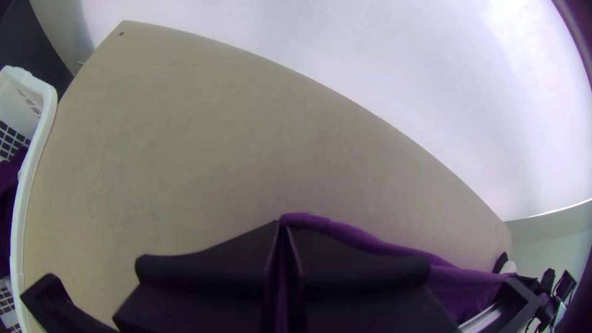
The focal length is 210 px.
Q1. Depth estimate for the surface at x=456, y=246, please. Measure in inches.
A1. 9.9 in

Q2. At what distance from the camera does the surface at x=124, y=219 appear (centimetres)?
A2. 14.2 cm

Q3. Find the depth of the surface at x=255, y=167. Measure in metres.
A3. 0.186 m

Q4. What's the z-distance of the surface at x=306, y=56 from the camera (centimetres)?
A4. 30.6 cm

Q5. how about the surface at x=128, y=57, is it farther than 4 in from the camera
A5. yep

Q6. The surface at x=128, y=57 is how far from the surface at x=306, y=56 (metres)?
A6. 0.260 m

